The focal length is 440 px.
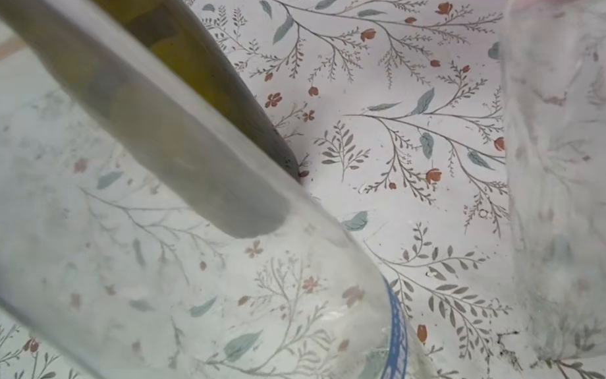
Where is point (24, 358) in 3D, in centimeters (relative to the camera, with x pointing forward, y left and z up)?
(38.5, 20.1, -11.6)

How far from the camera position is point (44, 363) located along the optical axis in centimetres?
37.5

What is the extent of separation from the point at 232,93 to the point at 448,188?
158mm

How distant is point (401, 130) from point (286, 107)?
0.378 feet

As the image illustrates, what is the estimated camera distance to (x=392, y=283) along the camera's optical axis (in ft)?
0.933

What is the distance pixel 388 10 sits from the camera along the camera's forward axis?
41.5 centimetres

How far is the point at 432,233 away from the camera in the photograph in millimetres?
288

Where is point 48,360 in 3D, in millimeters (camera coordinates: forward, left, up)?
(373, 179, -115)

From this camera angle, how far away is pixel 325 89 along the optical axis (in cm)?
39.7

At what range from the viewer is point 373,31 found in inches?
16.14

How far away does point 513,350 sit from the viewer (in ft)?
0.766

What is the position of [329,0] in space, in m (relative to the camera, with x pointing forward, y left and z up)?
(0.460, -0.030, 0.186)

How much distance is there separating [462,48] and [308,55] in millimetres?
149

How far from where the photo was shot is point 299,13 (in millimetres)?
470

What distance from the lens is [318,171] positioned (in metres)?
0.355
